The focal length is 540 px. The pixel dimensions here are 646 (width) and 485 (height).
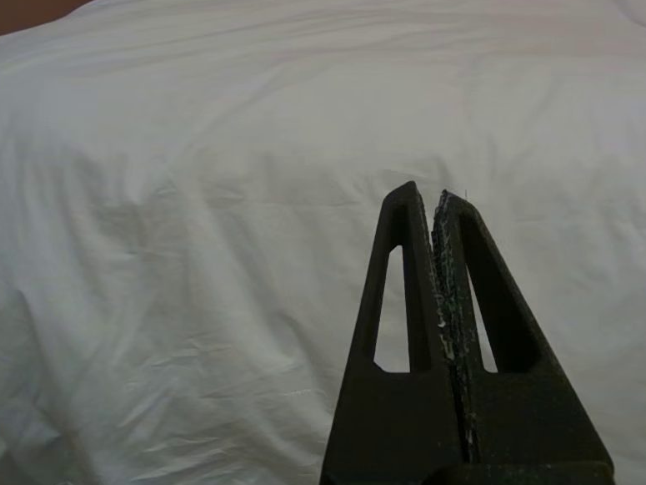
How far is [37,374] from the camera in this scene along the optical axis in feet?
1.838

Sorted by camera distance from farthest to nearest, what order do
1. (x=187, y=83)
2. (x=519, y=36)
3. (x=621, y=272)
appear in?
(x=519, y=36)
(x=187, y=83)
(x=621, y=272)

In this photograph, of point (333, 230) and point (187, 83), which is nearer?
point (333, 230)

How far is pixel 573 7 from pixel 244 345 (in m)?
0.803

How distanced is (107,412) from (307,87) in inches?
14.60

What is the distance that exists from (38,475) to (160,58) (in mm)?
478

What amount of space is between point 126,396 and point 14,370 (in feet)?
0.372

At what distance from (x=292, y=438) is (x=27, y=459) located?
0.948 feet

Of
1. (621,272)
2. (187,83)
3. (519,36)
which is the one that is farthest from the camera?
(519,36)

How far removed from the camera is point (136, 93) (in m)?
0.580

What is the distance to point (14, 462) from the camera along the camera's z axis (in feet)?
2.036

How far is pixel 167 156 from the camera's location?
1.737ft

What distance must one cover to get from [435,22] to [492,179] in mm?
390

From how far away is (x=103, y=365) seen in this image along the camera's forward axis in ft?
1.757

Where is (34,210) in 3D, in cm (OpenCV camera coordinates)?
(-26.9, -3.0, 54.4)

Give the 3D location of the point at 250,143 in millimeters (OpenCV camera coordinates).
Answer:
(-67, -94, 521)

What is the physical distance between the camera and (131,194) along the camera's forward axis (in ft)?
1.727

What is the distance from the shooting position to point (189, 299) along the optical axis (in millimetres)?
527

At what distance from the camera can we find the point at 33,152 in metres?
0.551

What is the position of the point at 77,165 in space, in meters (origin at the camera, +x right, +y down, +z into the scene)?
(-0.229, -0.073, 0.539)

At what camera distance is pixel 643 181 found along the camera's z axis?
46.7 centimetres

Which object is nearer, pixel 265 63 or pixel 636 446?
pixel 636 446

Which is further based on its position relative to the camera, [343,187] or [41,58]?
[41,58]
